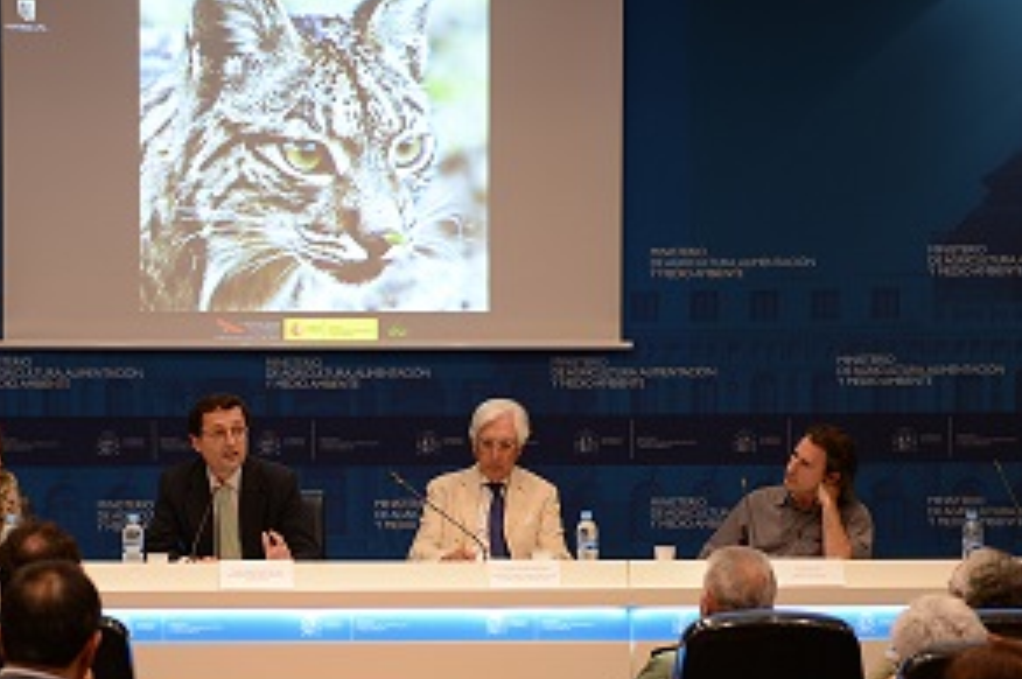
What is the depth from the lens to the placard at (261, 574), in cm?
880.0
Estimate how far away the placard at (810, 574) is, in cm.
828.0
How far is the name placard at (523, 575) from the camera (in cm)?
885.0
